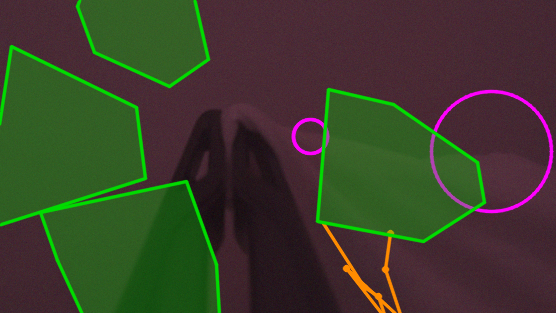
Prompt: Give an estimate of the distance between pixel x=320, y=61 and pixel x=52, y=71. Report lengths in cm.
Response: 30cm.

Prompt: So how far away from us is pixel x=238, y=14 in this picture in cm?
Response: 46cm.

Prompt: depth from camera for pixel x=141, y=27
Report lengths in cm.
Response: 44cm.

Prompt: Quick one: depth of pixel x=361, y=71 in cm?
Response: 51cm.

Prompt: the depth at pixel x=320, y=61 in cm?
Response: 50cm.

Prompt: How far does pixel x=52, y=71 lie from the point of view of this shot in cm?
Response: 44cm.

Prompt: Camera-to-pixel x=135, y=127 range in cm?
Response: 48cm.

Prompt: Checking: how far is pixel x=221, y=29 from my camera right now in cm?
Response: 46cm.

